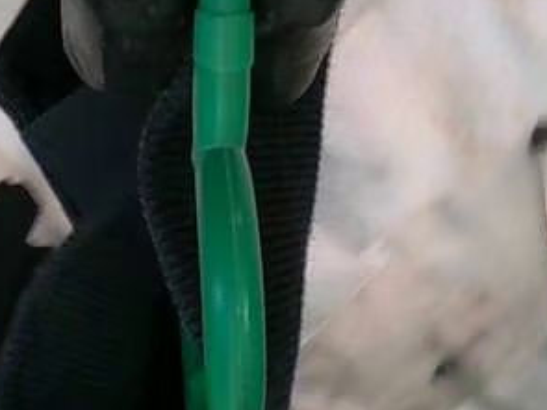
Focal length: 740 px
From this vantage point, how far off is point (486, 344)? Tell me briefly.
Estimated at 114.6cm.
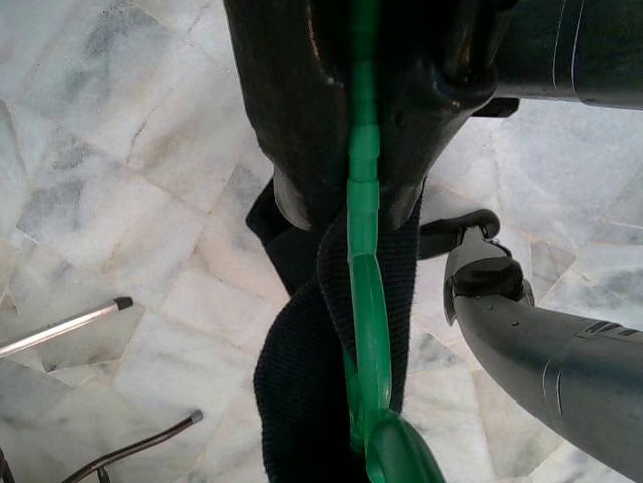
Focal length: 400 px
From this vantage point, how far off is point (363, 339)? Tell me briefly.
Estimated at 7.3cm.
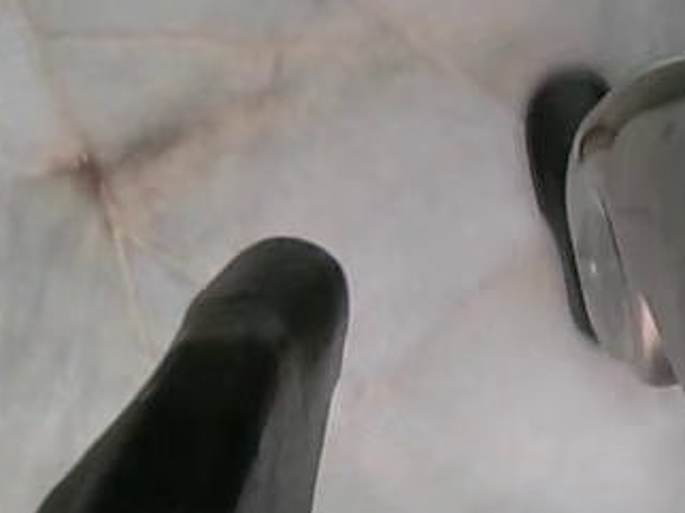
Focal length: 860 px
From this vantage point, how far off is the marble floor near (118, 64)? Tell me briefly.
Estimated at 60.7cm.
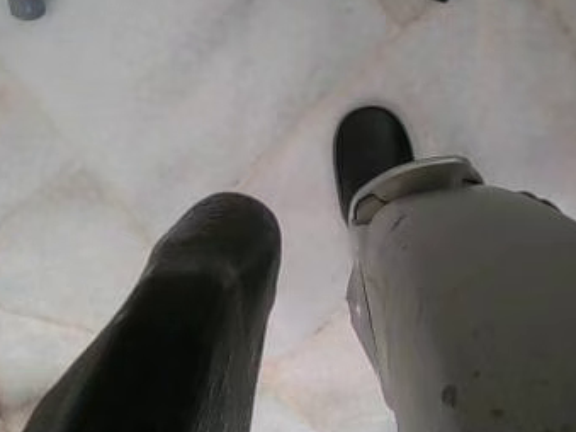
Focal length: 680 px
From this vantage point, how far off is point (306, 342)? Tell me briefly.
Estimated at 61.0cm.
